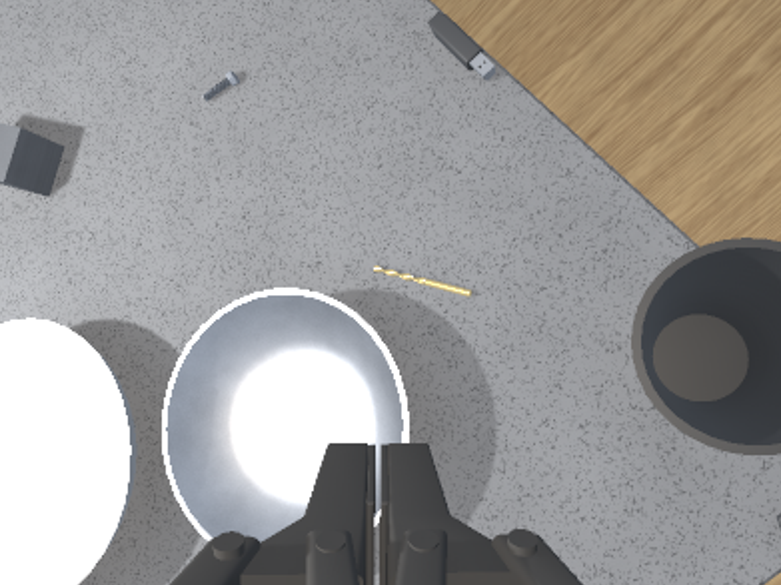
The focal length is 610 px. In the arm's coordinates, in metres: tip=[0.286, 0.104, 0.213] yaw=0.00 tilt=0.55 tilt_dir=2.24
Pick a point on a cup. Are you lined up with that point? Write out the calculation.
Cup: at (754, 346)
Spot straight below the gripper: (513, 428)
Error right in the image ≈ 0.109 m
Error up in the image ≈ 0.039 m
Image right, in the arm's axes = (cos(yaw), sin(yaw)) = (cos(0.00), sin(0.00)) = (1.000, 0.000)
Image up, in the arm's axes = (-sin(yaw), cos(yaw)) = (0.000, 1.000)
Move = error right × image right + error up × image up = 0.109 × (1.000, 0.000) + 0.039 × (0.000, 1.000) = (0.109, 0.039) m
Target = tip + move = (0.286, 0.104) + (0.109, 0.039) = (0.395, 0.143) m
Distance to move = √(0.109² + 0.039²) = 0.116 m
Lined up (within 0.02 m)? 0.116 ≥ 0.02, so no
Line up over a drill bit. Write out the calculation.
Drill bit: at (428, 282)
Spot straight below the gripper: (513, 428)
Error right in the image ≈ -0.043 m
Error up in the image ≈ 0.076 m
Image right, in the arm's axes = (cos(yaw), sin(yaw)) = (cos(0.00), sin(0.00)) = (1.000, 0.000)
Image up, in the arm's axes = (-sin(yaw), cos(yaw)) = (0.000, 1.000)
Move = error right × image right + error up × image up = -0.043 × (1.000, 0.000) + 0.076 × (0.000, 1.000) = (-0.043, 0.076) m
Target = tip + move = (0.286, 0.104) + (-0.043, 0.076) = (0.243, 0.180) m
Distance to move = √((-0.043)² + 0.076²) = 0.087 m
Already lined up (within 0.02 m)? 0.087 ≥ 0.02, so no
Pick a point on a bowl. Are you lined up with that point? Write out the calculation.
Bowl: at (274, 408)
Spot straight below the gripper: (513, 428)
Error right in the image ≈ -0.134 m
Error up in the image ≈ 0.008 m
Image right, in the arm's axes = (cos(yaw), sin(yaw)) = (cos(0.00), sin(0.00)) = (1.000, 0.000)
Image up, in the arm's axes = (-sin(yaw), cos(yaw)) = (0.000, 1.000)
Move = error right × image right + error up × image up = -0.134 × (1.000, 0.000) + 0.008 × (0.000, 1.000) = (-0.134, 0.008) m
Target = tip + move = (0.286, 0.104) + (-0.134, 0.008) = (0.152, 0.112) m
Distance to move = √((-0.134)² + 0.008²) = 0.134 m
Lined up (within 0.02 m)? 0.134 ≥ 0.02, so no
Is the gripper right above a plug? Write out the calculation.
Plug: at (462, 44)
Spot straight below the gripper: (513, 428)
Error right in the image ≈ -0.021 m
Error up in the image ≈ 0.205 m
Image right, in the arm's axes = (cos(yaw), sin(yaw)) = (cos(0.00), sin(0.00)) = (1.000, 0.000)
Image up, in the arm's axes = (-sin(yaw), cos(yaw)) = (0.000, 1.000)
Move = error right × image right + error up × image up = -0.021 × (1.000, 0.000) + 0.205 × (0.000, 1.000) = (-0.021, 0.205) m
Target = tip + move = (0.286, 0.104) + (-0.021, 0.205) = (0.265, 0.309) m
Distance to move = √((-0.021)² + 0.205²) = 0.206 m
Lined up (within 0.02 m)? 0.206 ≥ 0.02, so no
